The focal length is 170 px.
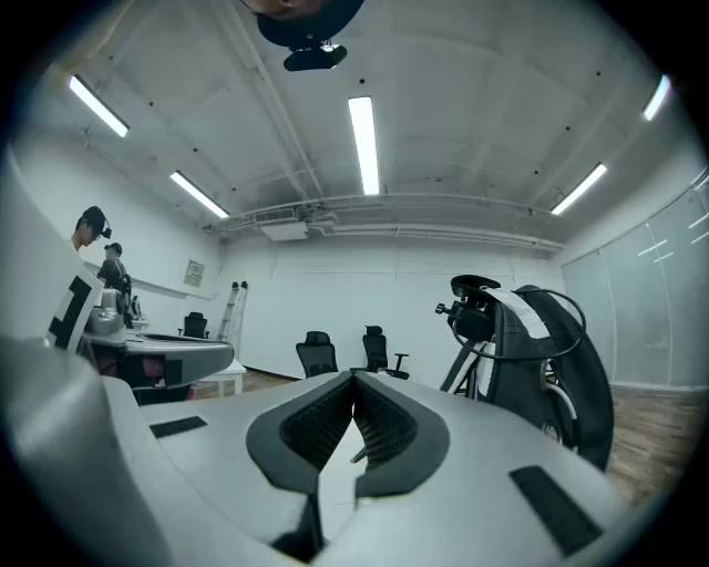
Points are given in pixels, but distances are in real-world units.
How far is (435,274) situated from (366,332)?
163.6cm

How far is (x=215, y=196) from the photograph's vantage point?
2562 millimetres

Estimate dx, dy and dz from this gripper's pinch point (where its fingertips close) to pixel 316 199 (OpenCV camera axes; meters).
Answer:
(-0.581, -1.357, 2.159)

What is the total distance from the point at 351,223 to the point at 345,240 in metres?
0.38

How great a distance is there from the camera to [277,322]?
299.1 centimetres

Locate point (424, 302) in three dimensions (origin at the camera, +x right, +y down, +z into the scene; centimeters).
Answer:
(119.2, 25.7, 277.6)

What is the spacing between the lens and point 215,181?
221.6 cm

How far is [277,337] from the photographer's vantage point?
2.93 meters

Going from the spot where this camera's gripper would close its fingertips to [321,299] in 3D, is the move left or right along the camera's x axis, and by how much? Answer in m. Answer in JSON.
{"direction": "left", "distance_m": 0.617}

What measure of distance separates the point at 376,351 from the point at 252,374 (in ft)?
7.69

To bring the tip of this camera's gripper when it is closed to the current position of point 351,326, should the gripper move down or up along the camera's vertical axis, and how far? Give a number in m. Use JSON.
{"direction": "down", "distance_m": 0.602}

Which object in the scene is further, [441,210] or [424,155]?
[441,210]

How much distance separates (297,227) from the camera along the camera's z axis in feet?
9.21

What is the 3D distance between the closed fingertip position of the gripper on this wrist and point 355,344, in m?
2.80

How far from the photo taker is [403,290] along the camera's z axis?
9.411 feet

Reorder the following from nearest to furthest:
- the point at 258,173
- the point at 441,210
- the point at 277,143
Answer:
the point at 277,143 < the point at 258,173 < the point at 441,210

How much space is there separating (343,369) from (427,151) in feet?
12.57

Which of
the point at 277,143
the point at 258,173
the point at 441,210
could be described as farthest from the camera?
the point at 441,210

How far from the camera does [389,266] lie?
9.852 feet

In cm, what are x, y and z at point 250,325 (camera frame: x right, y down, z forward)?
(-214.3, 75.2, 304.3)

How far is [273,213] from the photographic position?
8.520ft

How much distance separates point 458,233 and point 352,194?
2042 millimetres

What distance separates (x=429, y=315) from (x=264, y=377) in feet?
10.49

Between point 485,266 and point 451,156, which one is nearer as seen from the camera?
point 451,156

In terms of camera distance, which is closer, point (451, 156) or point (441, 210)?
point (451, 156)

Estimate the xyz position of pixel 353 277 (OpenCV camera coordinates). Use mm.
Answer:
(-40, -195, 3029)

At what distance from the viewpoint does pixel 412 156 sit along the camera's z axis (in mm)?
2216
